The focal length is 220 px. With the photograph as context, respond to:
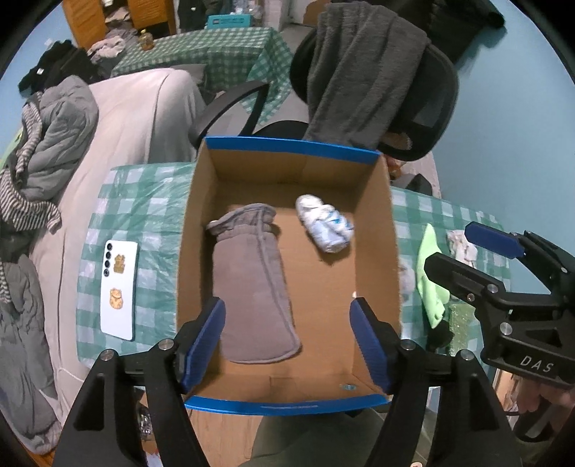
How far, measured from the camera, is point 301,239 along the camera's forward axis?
0.329m

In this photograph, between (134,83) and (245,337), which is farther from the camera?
(134,83)

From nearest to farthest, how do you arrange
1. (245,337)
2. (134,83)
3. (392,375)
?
(392,375), (245,337), (134,83)

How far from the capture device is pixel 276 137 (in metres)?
0.634

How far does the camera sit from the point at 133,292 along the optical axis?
280 millimetres

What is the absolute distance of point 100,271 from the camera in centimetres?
27.6

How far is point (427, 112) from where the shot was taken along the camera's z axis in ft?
1.311

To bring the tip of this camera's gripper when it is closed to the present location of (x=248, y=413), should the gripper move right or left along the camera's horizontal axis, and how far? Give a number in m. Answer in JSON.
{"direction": "left", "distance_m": 0.037}

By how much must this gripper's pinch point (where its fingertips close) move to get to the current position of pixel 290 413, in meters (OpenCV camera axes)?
(0.005, 0.136, 0.040)

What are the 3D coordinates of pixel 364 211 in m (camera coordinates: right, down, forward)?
(0.112, -0.045, 0.301)

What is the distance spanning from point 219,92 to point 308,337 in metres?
1.604

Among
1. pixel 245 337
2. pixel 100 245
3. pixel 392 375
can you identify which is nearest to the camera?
pixel 392 375

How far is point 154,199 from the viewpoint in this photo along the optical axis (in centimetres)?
32.1

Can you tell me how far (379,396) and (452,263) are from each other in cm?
19.1

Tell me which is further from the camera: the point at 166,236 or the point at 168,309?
the point at 166,236

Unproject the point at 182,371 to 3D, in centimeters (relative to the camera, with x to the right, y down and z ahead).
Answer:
(-3.8, 4.8, 6.4)

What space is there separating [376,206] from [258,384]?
10.94 inches

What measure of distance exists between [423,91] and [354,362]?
2.022 feet

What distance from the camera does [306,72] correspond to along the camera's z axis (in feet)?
1.571

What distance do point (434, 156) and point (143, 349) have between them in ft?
3.830

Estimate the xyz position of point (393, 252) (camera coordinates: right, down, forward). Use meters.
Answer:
(0.120, 0.012, 0.226)

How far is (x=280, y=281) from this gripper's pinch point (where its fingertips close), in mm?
156

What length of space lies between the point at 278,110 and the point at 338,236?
1.287 metres

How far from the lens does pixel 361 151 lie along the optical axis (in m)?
0.249

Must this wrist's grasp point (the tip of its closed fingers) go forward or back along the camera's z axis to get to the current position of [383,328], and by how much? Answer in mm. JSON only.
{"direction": "back", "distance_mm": 45}

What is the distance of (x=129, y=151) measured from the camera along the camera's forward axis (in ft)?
2.012

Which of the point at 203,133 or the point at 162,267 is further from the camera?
the point at 203,133
